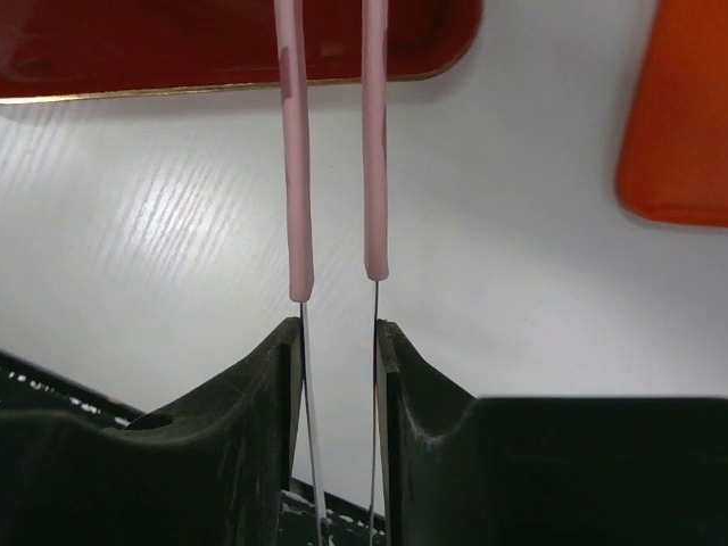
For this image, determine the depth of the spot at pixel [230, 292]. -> about 0.273 m
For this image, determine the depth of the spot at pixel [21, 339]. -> about 0.275 m
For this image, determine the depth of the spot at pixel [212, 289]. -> about 0.272 m
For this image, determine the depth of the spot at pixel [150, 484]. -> about 0.048 m
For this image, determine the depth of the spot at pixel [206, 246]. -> about 0.263 m
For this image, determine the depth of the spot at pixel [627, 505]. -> about 0.030 m
